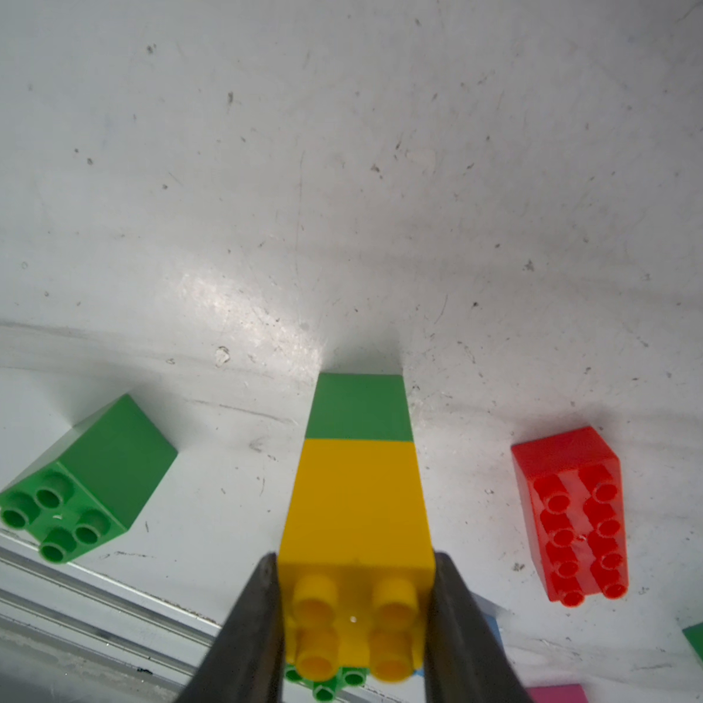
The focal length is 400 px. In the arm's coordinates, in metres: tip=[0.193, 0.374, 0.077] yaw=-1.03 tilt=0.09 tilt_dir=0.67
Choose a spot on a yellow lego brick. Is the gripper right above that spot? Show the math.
Yellow lego brick: pixel (357, 550)
Where the gripper would land: (359, 577)
Gap right in the picture ≈ -0.001 m
Gap up in the picture ≈ 0.011 m
Picture right, in the arm's axes = (cos(yaw), sin(yaw)) = (cos(-1.03), sin(-1.03)) = (0.515, -0.857)
Picture up, in the arm's axes = (-sin(yaw), cos(yaw)) = (0.857, 0.515)
Move = gap right × picture right + gap up × picture up = -0.001 × (0.515, -0.857) + 0.011 × (0.857, 0.515) = (0.009, 0.007) m
Goal = tip + move = (0.193, 0.374) + (0.009, 0.007) = (0.202, 0.381) m
Distance to move = √(0.009² + 0.007²) = 0.011 m
Lined up (within 0.02 m)? 0.011 < 0.02, so yes
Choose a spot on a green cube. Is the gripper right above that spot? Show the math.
Green cube: pixel (80, 494)
Where the gripper would land: (359, 577)
Gap right in the picture ≈ -0.088 m
Gap up in the picture ≈ -0.002 m
Picture right, in the arm's axes = (cos(yaw), sin(yaw)) = (cos(-1.03), sin(-1.03)) = (0.515, -0.857)
Picture up, in the arm's axes = (-sin(yaw), cos(yaw)) = (0.857, 0.515)
Move = gap right × picture right + gap up × picture up = -0.088 × (0.515, -0.857) + (-0.002) × (0.857, 0.515) = (-0.047, 0.074) m
Goal = tip + move = (0.193, 0.374) + (-0.047, 0.074) = (0.146, 0.448) m
Distance to move = √((-0.047)² + 0.074²) = 0.088 m
Lined up (within 0.02 m)? 0.088 ≥ 0.02, so no
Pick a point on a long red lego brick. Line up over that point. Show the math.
Long red lego brick: pixel (568, 467)
Where the gripper would land: (359, 577)
Gap right in the picture ≈ 0.073 m
Gap up in the picture ≈ -0.004 m
Picture right, in the arm's axes = (cos(yaw), sin(yaw)) = (cos(-1.03), sin(-1.03)) = (0.515, -0.857)
Picture up, in the arm's axes = (-sin(yaw), cos(yaw)) = (0.857, 0.515)
Move = gap right × picture right + gap up × picture up = 0.073 × (0.515, -0.857) + (-0.004) × (0.857, 0.515) = (0.034, -0.065) m
Goal = tip + move = (0.193, 0.374) + (0.034, -0.065) = (0.227, 0.309) m
Distance to move = √(0.034² + (-0.065)²) = 0.073 m
Lined up before moving (within 0.02 m)? 0.073 ≥ 0.02, so no
